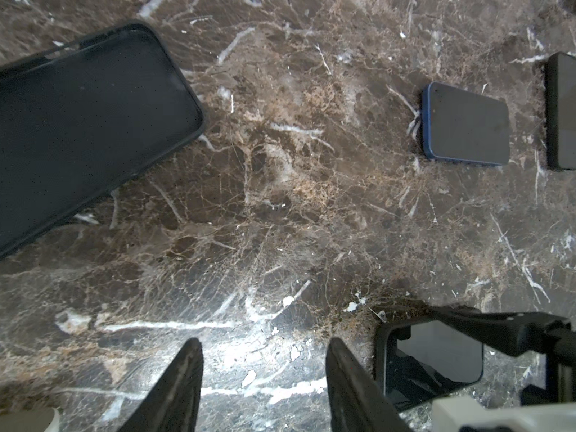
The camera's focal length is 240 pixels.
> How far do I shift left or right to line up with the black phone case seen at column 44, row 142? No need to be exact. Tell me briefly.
Just about 121 mm left.
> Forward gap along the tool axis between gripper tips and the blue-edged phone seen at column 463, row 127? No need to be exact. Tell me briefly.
207 mm in the pointing direction.
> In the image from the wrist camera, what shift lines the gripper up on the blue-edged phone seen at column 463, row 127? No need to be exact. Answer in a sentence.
I'd say 218 mm right and 51 mm up.
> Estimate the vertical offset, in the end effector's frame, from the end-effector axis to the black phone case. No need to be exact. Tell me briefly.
Should be 61 mm up.
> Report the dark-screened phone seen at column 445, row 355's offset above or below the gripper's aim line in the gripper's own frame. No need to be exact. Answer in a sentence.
Move the gripper 149 mm down.
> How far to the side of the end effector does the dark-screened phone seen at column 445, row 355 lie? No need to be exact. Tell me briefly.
About 194 mm right, I think.
